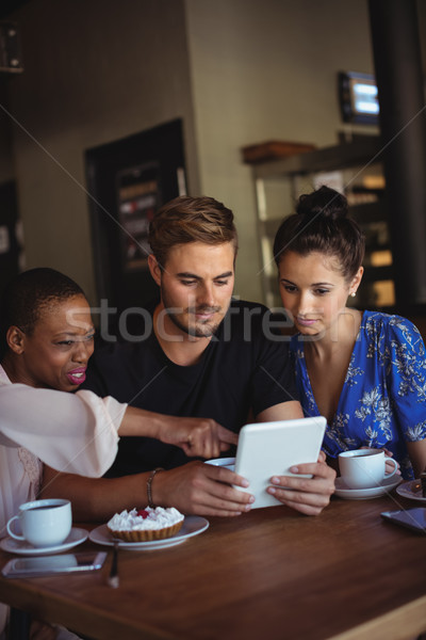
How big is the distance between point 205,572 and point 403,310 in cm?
184

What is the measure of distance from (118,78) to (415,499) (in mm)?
4232

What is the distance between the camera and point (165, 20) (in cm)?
463

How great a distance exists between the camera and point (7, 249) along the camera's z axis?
6.75m

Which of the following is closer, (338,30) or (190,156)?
(190,156)

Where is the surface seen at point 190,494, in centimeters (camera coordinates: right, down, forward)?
(-5, 35, 143)

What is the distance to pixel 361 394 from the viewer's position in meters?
2.06

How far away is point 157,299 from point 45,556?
1016mm

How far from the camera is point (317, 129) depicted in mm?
5410

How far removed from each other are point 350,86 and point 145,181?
1874 mm

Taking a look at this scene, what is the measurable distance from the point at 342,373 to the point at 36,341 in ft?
2.91

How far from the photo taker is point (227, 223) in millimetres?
1924

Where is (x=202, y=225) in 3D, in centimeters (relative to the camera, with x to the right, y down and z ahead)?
(-3, -24, 187)

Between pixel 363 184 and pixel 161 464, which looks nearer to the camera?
pixel 161 464

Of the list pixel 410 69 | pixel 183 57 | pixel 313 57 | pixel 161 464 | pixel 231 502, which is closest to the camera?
pixel 231 502

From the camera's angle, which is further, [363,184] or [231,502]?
[363,184]

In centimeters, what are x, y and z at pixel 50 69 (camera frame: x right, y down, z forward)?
(-125, -192, 554)

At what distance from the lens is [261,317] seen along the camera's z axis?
6.90ft

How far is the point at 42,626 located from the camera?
1.63m

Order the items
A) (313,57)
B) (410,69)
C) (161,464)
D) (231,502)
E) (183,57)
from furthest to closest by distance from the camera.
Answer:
(313,57) → (183,57) → (410,69) → (161,464) → (231,502)

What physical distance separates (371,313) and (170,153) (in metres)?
2.89

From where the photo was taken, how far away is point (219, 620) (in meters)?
0.96

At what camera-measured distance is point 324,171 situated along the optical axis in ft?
16.1
